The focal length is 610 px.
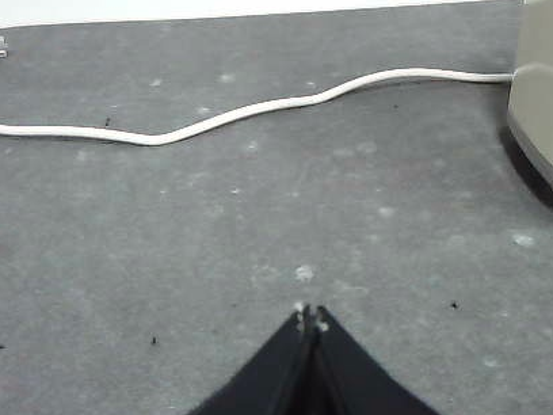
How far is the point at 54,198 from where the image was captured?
401mm

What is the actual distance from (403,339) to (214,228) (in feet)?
0.439

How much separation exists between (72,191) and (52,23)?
379mm

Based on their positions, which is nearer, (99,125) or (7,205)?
(7,205)

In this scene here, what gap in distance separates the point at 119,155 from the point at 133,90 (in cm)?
11.9

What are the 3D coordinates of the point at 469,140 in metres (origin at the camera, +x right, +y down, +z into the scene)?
(0.138, -0.048, 0.434)

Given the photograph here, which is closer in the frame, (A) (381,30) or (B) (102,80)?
(B) (102,80)

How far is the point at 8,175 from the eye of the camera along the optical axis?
1.409 ft

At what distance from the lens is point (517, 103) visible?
0.399 m

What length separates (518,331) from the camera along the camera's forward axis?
0.280 m

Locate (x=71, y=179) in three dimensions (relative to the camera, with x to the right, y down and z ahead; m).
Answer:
(-0.136, -0.019, 0.419)

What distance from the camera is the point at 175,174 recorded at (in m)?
0.418

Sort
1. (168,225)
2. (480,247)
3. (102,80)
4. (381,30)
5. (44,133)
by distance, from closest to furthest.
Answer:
(480,247) < (168,225) < (44,133) < (102,80) < (381,30)

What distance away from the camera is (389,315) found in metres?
0.294

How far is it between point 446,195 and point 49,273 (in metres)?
0.234

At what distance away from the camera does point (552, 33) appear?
332 millimetres

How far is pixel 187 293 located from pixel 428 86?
0.306m

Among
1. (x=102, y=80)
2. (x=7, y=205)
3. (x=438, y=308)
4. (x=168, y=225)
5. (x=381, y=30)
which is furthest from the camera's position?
(x=381, y=30)

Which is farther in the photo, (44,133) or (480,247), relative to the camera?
(44,133)

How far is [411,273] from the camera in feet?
1.045

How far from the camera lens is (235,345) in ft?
0.935

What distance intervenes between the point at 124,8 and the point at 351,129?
0.373 m

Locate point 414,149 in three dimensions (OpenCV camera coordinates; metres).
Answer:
(0.097, -0.041, 0.427)
